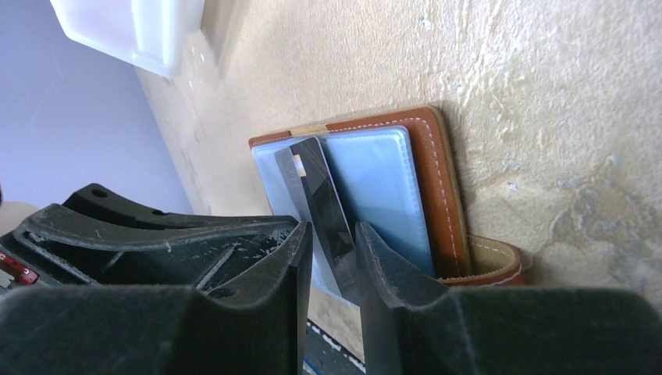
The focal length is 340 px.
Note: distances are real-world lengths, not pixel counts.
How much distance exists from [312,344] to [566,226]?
268 millimetres

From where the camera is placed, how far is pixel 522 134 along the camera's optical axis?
0.262 ft

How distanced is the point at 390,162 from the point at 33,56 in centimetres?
77.8

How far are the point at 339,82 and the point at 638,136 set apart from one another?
0.093m

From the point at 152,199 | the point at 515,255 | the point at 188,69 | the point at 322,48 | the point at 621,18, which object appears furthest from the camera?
the point at 152,199

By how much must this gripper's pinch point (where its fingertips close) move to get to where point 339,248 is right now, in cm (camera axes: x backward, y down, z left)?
(-0.3, 1.0, -0.2)

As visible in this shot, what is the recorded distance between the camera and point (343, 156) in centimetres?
12.8

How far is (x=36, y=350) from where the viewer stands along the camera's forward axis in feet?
0.100

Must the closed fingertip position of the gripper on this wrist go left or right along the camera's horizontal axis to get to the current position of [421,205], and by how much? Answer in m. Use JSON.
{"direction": "right", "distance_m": 0.028}

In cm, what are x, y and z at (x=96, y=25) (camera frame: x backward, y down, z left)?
(-21.1, -10.6, 15.2)

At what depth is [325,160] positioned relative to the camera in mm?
137

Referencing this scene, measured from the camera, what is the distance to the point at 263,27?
0.541ft

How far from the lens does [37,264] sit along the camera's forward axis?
14.4cm

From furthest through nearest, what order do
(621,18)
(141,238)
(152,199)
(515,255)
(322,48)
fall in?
(152,199)
(141,238)
(322,48)
(515,255)
(621,18)

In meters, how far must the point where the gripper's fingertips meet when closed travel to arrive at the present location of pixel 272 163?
0.056

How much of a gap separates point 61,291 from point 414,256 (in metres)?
0.100

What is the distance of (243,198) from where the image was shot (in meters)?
0.319

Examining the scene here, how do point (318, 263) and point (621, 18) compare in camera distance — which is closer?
point (621, 18)

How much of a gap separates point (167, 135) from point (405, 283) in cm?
62.7

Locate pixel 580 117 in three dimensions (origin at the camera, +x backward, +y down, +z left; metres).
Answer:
(-0.069, -0.016, -0.050)

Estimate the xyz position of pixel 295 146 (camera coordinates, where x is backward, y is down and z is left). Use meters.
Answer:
(-0.151, -0.021, 0.019)

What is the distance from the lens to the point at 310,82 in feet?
0.486

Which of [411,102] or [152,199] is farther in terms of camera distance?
[152,199]

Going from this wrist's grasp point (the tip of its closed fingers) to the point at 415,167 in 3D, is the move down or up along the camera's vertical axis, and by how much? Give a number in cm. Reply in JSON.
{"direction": "up", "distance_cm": 2.3}

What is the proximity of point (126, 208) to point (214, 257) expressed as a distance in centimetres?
5.8

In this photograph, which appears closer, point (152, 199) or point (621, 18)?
point (621, 18)

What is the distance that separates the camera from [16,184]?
596 millimetres
